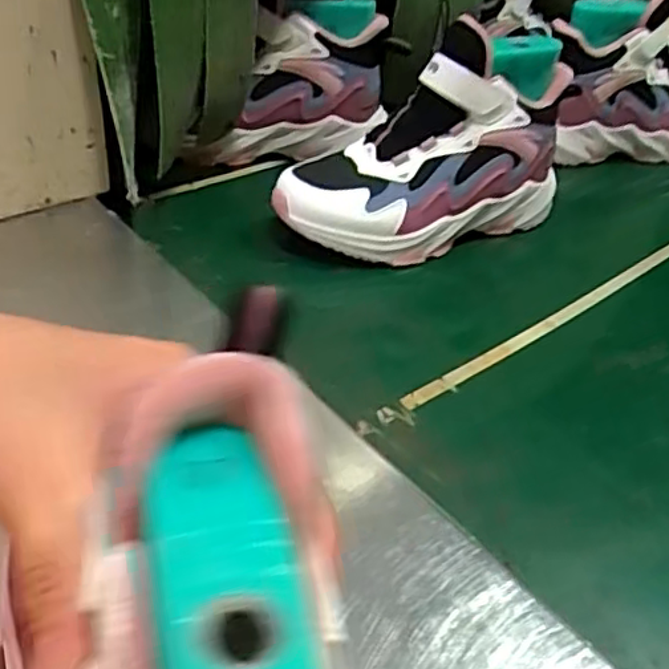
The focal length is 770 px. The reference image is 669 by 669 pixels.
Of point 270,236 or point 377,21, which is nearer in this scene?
point 270,236

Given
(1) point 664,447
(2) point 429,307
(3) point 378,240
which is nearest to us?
(1) point 664,447

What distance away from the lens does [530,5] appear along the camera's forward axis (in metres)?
0.86

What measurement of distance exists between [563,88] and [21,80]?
0.41 metres

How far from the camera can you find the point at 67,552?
198 millimetres

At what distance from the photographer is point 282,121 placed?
70.1 centimetres

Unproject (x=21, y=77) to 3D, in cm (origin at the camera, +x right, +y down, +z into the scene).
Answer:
(-20.5, -16.8, 50.4)

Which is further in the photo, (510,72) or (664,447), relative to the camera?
(510,72)

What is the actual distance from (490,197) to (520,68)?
0.324 ft

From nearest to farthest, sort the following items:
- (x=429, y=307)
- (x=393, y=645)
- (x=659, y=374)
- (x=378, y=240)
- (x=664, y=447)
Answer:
(x=393, y=645) < (x=664, y=447) < (x=659, y=374) < (x=378, y=240) < (x=429, y=307)

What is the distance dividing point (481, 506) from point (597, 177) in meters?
0.50

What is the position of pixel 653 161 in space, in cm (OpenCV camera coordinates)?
(33.2, -18.0, 80.9)

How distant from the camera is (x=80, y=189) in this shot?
57.2 cm

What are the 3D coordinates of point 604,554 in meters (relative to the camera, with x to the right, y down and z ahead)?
(0.141, 0.115, 0.402)

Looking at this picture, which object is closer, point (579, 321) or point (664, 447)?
point (664, 447)

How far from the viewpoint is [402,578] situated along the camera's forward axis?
1.091 ft

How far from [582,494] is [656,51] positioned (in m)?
0.51

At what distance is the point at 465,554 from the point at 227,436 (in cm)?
19.3

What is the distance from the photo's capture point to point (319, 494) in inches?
7.24

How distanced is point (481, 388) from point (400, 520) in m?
0.17

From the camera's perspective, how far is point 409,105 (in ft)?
1.97

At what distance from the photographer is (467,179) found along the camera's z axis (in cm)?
60.6

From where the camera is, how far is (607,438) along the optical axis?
46.8cm
